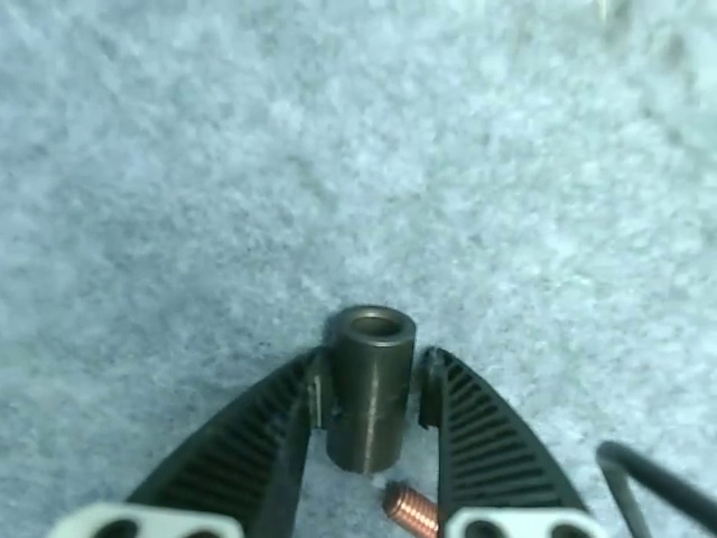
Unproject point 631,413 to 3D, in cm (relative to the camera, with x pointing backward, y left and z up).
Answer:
(-12.4, -6.4, -3.5)

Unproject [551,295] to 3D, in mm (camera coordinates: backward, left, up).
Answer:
(-114, -41, -6)

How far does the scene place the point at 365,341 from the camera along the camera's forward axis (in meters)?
0.10

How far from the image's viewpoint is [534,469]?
0.282 feet

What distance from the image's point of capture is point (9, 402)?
0.12 m

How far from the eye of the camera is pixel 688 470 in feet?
0.43

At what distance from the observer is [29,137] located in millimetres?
103

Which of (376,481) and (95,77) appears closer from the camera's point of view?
(95,77)

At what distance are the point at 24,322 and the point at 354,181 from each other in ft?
0.28

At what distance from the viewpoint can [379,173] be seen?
0.344ft

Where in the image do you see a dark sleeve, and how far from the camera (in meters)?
[366, 420], 0.109 meters

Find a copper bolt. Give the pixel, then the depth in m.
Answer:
(409, 510), 0.129 m

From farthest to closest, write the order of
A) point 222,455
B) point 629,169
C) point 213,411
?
point 213,411 > point 629,169 > point 222,455

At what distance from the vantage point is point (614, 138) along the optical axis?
10.2cm

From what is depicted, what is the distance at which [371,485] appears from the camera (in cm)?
13.3

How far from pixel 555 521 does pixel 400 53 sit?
0.09m

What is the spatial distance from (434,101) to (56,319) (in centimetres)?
9.8

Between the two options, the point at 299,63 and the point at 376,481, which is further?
the point at 376,481

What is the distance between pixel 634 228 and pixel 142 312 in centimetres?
11.1
